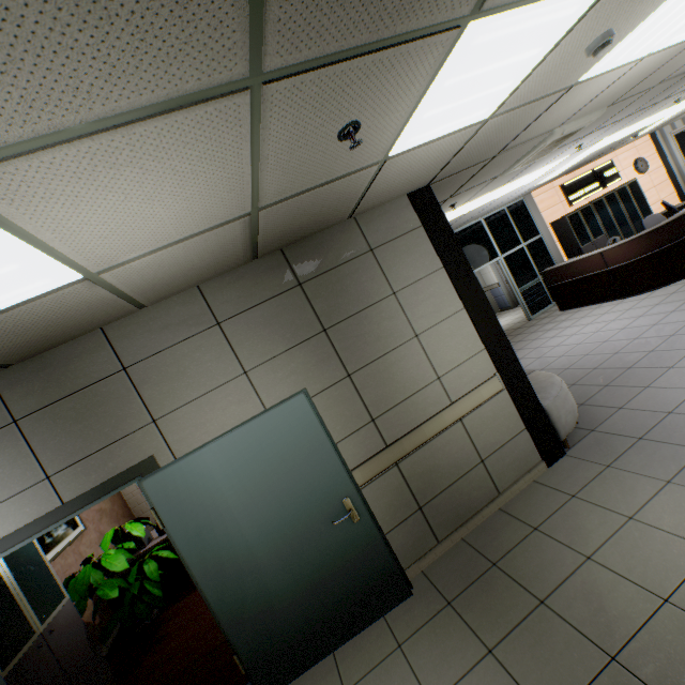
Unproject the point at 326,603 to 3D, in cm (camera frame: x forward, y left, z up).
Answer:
(287, 13, -218)

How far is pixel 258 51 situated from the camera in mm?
1113

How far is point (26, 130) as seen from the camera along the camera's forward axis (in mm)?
961

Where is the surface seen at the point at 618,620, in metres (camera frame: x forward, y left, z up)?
(2.11, -1.70, -1.71)

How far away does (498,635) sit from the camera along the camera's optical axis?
7.77 ft

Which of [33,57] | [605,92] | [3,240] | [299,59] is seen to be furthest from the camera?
[605,92]

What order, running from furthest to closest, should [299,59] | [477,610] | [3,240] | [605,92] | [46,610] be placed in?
[605,92] → [46,610] → [477,610] → [3,240] → [299,59]

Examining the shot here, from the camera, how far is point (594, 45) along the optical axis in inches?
90.4

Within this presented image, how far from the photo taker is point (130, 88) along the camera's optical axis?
100 cm

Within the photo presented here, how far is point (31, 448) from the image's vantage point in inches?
102

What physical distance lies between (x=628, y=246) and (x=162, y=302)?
28.8ft

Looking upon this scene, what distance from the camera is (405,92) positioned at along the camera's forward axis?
5.72 feet

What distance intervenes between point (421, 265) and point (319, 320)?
1.23 m

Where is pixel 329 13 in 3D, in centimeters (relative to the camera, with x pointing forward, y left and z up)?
(109, 4, 105)

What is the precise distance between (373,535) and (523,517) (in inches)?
57.9

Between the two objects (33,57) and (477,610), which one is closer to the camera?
(33,57)

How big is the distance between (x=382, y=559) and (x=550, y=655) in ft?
4.16

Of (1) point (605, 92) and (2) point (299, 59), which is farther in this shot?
(1) point (605, 92)

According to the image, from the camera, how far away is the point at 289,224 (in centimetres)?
268

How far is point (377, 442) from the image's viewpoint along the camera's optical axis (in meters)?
3.27

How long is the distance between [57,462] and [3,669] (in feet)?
6.20

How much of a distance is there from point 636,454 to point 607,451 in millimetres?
254

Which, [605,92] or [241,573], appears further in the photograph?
[605,92]
